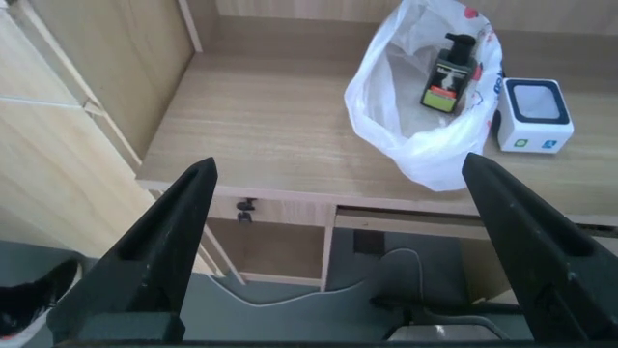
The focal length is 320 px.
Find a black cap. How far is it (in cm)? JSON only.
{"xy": [464, 42], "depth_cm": 47.9}
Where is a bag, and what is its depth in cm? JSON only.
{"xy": [426, 138], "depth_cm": 41.8}
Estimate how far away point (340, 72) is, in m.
0.642
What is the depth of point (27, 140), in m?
0.517
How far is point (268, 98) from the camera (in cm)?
59.7
